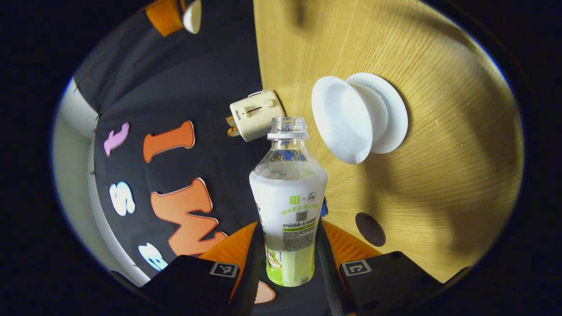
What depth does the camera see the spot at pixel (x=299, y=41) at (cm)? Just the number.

19.2

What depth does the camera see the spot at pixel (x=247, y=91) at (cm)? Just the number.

59.4

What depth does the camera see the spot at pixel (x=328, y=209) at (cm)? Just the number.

45.1

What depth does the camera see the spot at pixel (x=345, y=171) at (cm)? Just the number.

26.3

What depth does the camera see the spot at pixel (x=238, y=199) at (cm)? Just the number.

53.7

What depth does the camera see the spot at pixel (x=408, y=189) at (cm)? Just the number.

12.8

